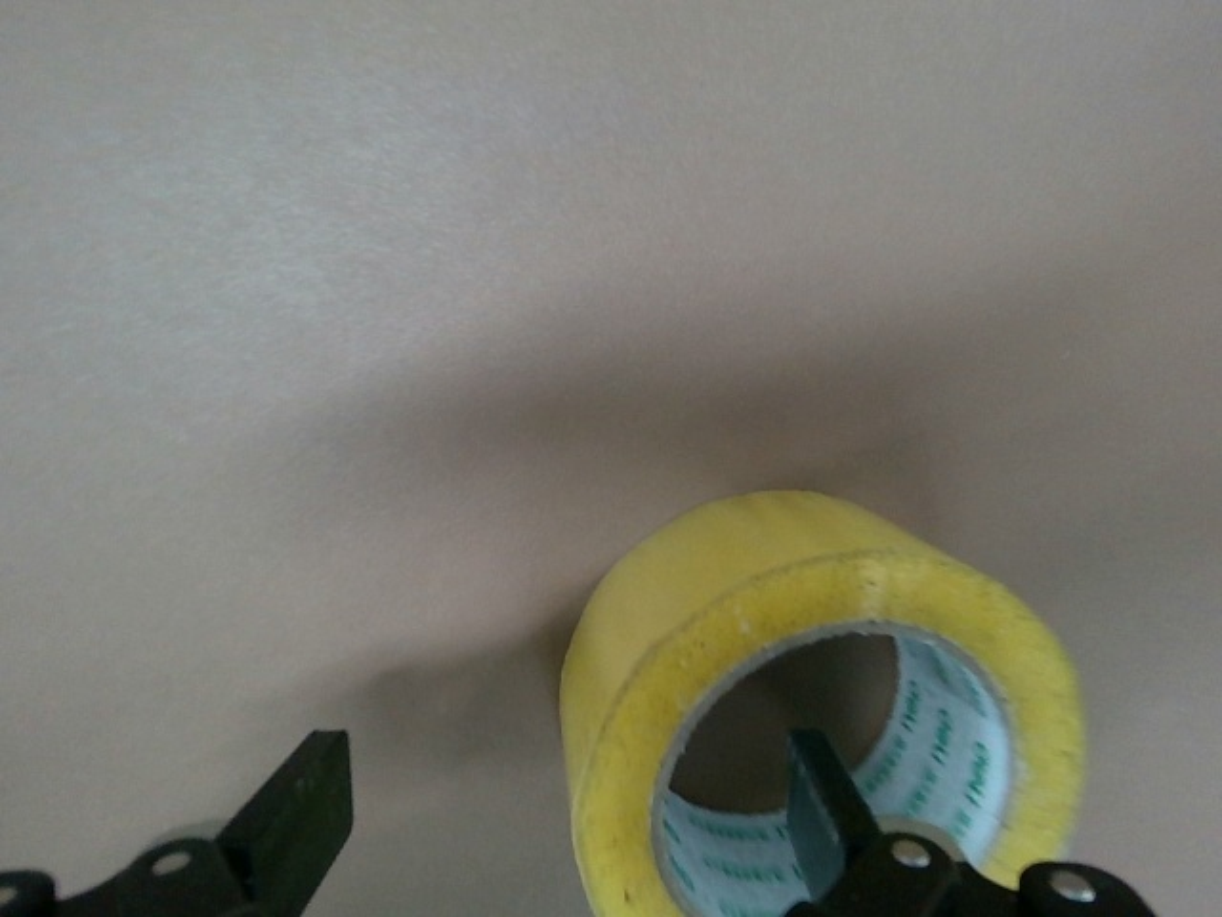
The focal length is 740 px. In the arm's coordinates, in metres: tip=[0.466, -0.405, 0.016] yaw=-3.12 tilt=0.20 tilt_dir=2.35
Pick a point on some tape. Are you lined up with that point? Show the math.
Tape: at (753, 577)
Where the gripper would land: (570, 746)
Error right in the picture ≈ 0.032 m
Error up in the picture ≈ 0.047 m
Picture right, in the arm's axes = (cos(yaw), sin(yaw)) = (cos(-3.12), sin(-3.12)) = (-1.000, -0.022)
Picture up, in the arm's axes = (-sin(yaw), cos(yaw)) = (0.022, -1.000)
Move = error right × picture right + error up × picture up = 0.032 × (-1.000, -0.022) + 0.047 × (0.022, -1.000) = (-0.031, -0.048) m
Goal = tip + move = (0.466, -0.405) + (-0.031, -0.048) = (0.435, -0.453) m
Length of the move = √((-0.031)² + (-0.048)²) = 0.057 m
Lined up (within 0.02 m)? 0.057 ≥ 0.02, so no
